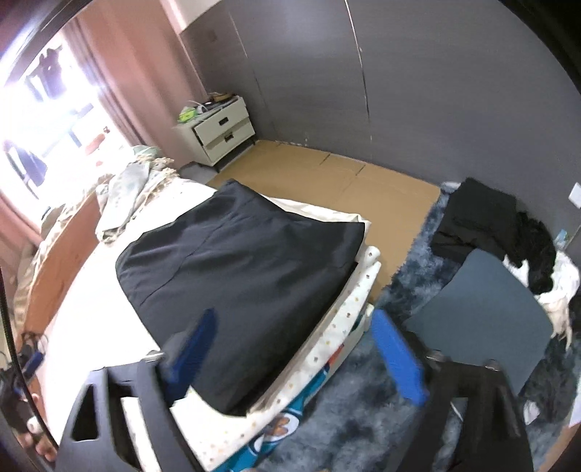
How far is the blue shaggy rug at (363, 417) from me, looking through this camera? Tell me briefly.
48.3 centimetres or so.
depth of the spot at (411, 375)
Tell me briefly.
Estimated at 6.8 centimetres.
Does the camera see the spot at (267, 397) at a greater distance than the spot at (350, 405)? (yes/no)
no
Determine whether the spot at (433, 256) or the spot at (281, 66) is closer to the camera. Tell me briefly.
the spot at (433, 256)
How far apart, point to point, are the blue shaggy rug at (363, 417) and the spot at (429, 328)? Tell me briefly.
It comes to 31.4 centimetres.
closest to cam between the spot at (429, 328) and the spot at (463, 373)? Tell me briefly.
It looks like the spot at (463, 373) is nearer.
